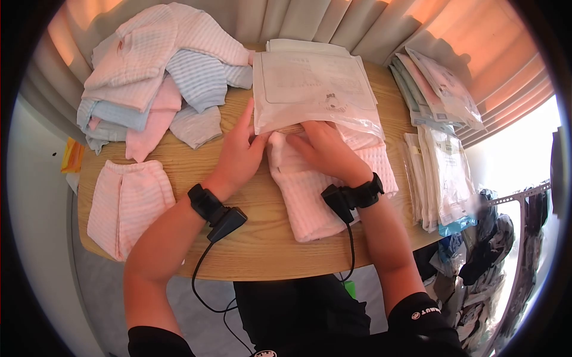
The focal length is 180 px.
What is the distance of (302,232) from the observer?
29.3 centimetres

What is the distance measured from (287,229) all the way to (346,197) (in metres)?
0.12

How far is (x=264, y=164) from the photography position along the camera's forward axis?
0.34 meters

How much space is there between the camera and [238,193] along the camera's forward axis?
312 millimetres

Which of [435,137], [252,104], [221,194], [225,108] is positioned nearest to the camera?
[221,194]

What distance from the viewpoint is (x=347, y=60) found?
0.39 m

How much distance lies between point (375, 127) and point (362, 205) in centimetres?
17.8

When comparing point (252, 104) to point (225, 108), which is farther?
point (225, 108)

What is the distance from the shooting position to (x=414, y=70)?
394 millimetres

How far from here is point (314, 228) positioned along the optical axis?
11.83 inches

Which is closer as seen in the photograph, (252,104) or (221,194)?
(221,194)

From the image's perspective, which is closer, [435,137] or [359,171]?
[359,171]

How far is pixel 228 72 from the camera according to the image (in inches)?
13.31

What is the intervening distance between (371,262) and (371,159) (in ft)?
0.70

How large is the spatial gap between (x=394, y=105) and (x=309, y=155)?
377 mm

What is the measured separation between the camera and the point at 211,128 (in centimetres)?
32.8

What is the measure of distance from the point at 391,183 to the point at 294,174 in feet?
0.70

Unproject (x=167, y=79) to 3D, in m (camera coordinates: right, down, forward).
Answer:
(-0.249, -0.191, 0.278)

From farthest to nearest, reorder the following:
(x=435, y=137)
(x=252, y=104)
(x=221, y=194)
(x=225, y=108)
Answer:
(x=435, y=137) → (x=225, y=108) → (x=252, y=104) → (x=221, y=194)

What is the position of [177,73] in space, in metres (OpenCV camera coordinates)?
(-0.214, -0.189, 0.266)

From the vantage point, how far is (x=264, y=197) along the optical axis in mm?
323

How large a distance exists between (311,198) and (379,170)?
16.1cm

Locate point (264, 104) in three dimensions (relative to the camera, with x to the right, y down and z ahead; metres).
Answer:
(-0.043, -0.120, 0.305)
